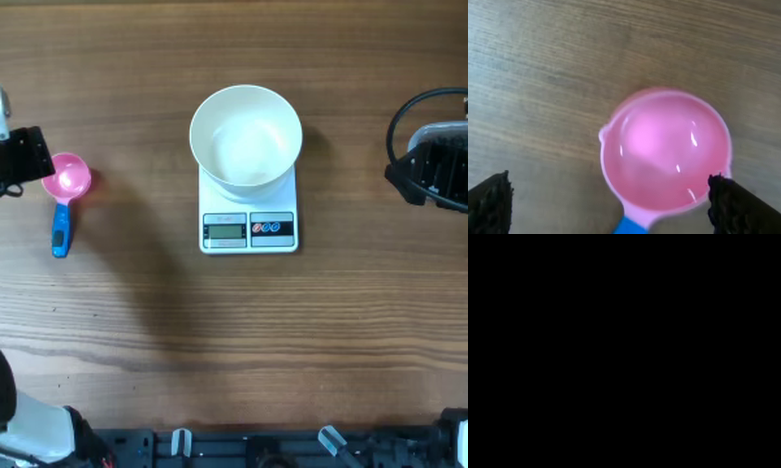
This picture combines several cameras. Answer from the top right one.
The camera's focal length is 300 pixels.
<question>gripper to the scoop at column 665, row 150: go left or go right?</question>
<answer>right</answer>
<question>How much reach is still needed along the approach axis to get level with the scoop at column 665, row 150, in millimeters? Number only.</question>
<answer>90</answer>
